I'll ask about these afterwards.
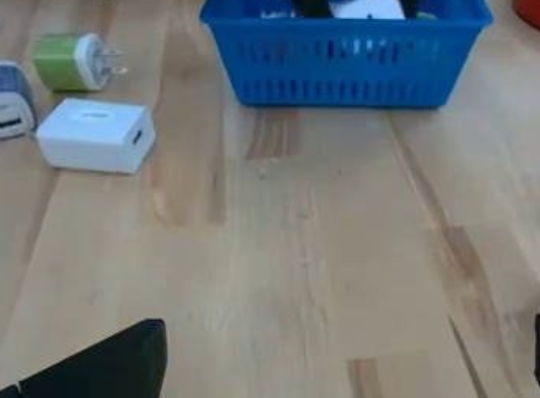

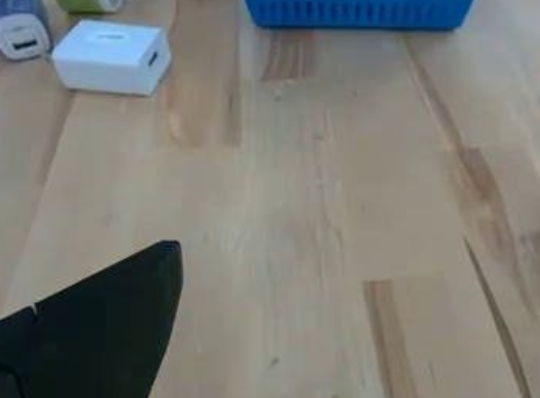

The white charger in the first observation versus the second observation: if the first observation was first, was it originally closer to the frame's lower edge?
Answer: yes
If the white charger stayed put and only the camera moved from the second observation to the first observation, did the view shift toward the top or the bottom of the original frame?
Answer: the top
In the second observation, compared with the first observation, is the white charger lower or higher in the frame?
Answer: higher
